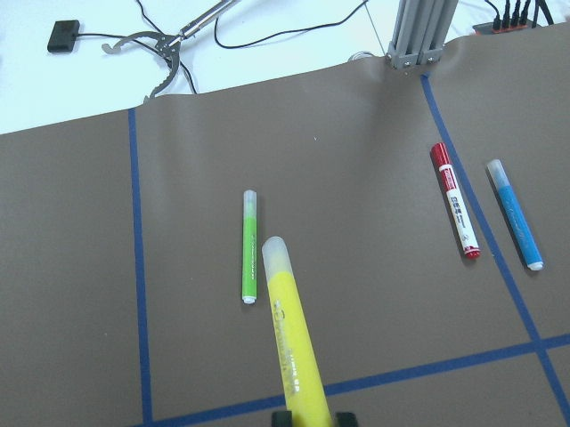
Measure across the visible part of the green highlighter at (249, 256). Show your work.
True size: about 13.9 cm
Endpoints: (249, 189), (249, 303)
Size in the image = 303 - 189 = 114 px
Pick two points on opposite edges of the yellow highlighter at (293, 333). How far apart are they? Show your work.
True size: about 1.5 cm
Endpoints: (276, 338), (307, 330)
Size in the image = sqrt((307 - 276)^2 + (338 - 330)^2) = 32 px
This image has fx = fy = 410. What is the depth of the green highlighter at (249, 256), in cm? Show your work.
Depth = focal length * true size / size in the image = 410 * 13.9 / 114 = 50.0 cm
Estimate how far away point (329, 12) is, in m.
0.769
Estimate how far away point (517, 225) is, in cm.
46.0
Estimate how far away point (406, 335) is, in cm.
43.1
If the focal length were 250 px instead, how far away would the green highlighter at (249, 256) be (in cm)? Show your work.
Depth = focal length * true size / size in the image = 250 * 13.9 / 114 = 30.5 cm
